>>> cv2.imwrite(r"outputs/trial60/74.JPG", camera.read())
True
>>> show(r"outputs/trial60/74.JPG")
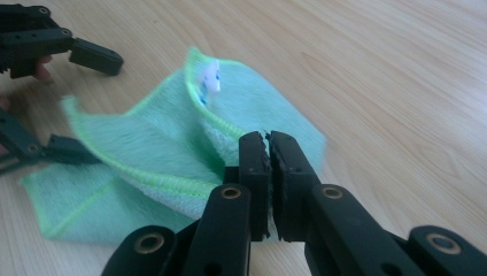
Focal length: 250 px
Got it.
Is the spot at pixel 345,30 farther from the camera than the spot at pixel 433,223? yes
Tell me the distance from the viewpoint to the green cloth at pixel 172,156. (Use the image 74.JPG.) approximately 0.189m
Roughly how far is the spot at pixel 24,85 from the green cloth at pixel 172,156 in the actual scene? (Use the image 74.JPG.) approximately 0.183m
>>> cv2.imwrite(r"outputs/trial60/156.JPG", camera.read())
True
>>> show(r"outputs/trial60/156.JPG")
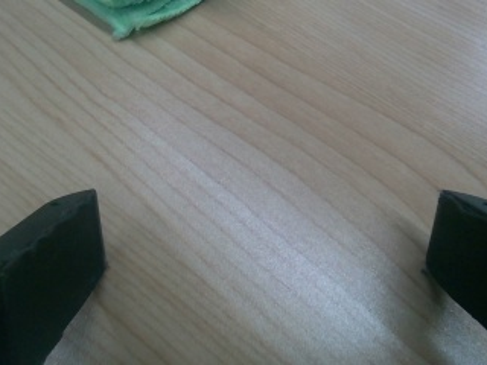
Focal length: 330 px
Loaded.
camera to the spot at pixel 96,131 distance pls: approximately 0.115m
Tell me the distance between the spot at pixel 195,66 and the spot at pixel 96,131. approximately 0.046m
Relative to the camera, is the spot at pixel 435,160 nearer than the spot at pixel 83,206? no
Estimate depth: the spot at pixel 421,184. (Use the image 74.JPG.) approximately 0.176m
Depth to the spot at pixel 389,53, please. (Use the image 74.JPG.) approximately 0.230m
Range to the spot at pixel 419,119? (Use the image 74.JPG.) approximately 0.198m
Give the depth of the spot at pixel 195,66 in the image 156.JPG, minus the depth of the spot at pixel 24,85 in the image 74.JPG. -0.114m
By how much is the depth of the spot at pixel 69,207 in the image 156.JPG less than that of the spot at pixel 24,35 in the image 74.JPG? 0.113m
